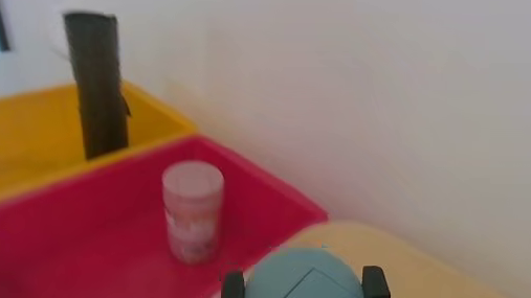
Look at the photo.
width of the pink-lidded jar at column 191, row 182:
0.043 meters
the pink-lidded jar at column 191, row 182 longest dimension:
0.089 meters
